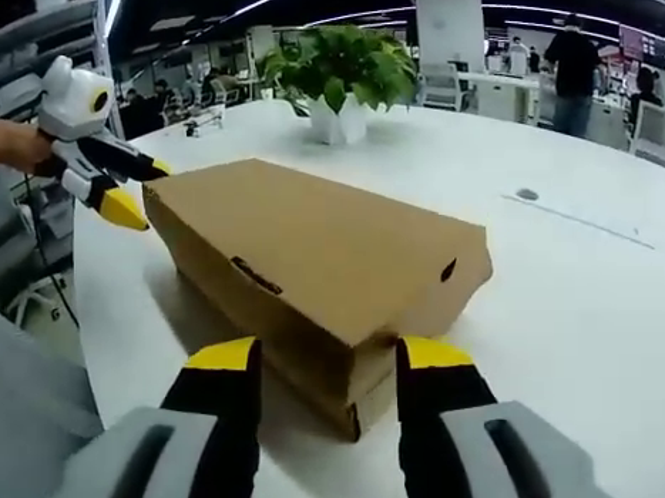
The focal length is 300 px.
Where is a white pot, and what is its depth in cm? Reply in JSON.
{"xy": [342, 128], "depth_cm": 69.7}
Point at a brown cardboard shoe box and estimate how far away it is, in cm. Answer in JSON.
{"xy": [322, 268], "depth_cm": 13.5}
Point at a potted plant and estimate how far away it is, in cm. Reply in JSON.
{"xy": [342, 69], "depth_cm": 59.1}
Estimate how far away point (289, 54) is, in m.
0.612
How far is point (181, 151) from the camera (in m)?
0.882
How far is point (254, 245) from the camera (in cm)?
15.4
